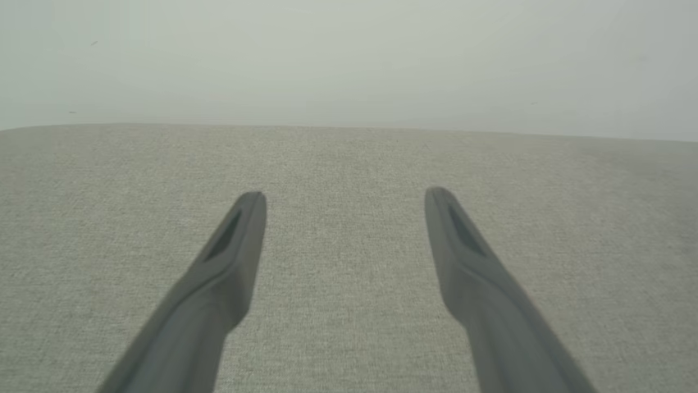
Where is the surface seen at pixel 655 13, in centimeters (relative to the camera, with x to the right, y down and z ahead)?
(48.5, -28.9, 58.8)

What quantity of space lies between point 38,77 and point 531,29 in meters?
0.756

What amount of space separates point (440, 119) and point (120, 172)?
0.483 metres

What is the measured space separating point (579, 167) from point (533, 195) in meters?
0.096

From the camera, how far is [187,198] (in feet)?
1.099

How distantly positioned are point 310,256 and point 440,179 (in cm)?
15.5

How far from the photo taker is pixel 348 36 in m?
0.586

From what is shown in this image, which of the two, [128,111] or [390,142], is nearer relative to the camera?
[390,142]

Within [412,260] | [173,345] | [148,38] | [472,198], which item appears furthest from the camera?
[148,38]

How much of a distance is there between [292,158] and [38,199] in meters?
0.211

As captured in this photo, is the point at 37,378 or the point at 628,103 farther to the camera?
the point at 628,103

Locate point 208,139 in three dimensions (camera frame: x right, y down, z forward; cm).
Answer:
(-15.1, -6.3, 43.7)

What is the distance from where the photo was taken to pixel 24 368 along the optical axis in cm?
21.2

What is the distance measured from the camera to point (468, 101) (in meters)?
0.655

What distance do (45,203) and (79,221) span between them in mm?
46

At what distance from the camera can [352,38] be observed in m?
0.588

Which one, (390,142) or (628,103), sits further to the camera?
(628,103)

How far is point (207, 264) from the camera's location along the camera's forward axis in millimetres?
82

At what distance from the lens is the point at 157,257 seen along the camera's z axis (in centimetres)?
27.8

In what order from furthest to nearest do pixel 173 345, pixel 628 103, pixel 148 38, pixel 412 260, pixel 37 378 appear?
pixel 628 103 > pixel 148 38 > pixel 412 260 > pixel 37 378 > pixel 173 345

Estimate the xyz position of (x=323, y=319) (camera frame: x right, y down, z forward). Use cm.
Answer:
(-1.5, 7.2, 24.4)

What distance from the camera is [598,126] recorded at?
2.281 feet

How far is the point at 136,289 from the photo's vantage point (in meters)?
0.256
